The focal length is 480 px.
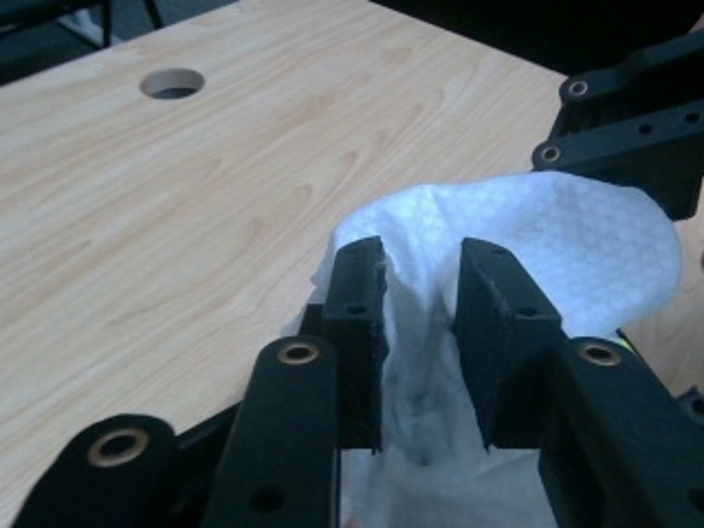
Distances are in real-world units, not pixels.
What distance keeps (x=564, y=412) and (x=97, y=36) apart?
183.8 centimetres

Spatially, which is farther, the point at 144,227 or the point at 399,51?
the point at 399,51

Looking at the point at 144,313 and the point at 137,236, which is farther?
the point at 137,236

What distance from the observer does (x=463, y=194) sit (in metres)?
0.12

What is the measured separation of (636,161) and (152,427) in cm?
12.5

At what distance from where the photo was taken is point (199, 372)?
224 mm

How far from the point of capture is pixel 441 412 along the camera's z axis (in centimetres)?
10.2

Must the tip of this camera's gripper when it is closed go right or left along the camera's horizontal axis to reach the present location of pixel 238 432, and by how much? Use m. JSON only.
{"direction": "left", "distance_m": 0.029}

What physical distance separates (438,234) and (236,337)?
15.2cm

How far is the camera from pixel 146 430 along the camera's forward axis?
0.198ft

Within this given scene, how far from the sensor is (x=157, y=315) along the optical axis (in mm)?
244

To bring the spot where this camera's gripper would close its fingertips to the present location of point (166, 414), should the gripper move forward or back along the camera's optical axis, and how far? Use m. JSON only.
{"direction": "forward", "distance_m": 0.099}

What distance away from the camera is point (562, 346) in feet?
0.23

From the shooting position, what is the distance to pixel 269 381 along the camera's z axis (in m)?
0.07

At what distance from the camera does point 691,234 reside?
29.5 centimetres

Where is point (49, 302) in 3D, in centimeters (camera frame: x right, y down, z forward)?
(-15.3, 1.9, 24.7)

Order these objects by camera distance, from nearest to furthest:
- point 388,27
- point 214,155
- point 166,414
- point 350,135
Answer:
point 166,414
point 214,155
point 350,135
point 388,27

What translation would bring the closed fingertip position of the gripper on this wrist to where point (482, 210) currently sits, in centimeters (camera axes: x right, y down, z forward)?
(1.5, -1.9, 0.1)

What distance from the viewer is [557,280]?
0.340 feet

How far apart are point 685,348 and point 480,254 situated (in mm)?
213

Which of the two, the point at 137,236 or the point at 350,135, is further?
the point at 350,135

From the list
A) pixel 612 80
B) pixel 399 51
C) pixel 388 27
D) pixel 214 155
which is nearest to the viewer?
pixel 612 80

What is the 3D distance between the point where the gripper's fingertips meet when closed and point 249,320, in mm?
150

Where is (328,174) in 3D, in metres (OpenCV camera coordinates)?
(-0.015, -0.060, 0.321)

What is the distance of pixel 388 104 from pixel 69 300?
26.3 centimetres

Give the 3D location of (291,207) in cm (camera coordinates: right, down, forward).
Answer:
(-3.7, -3.5, 29.9)
